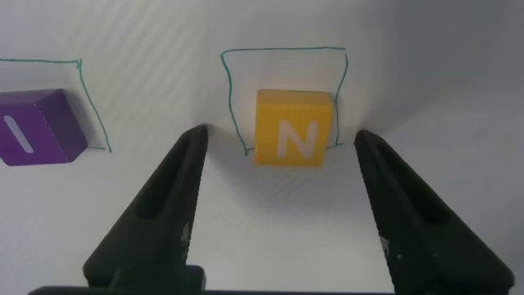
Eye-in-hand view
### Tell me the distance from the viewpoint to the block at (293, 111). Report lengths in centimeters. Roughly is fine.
10

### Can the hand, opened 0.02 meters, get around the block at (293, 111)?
No.

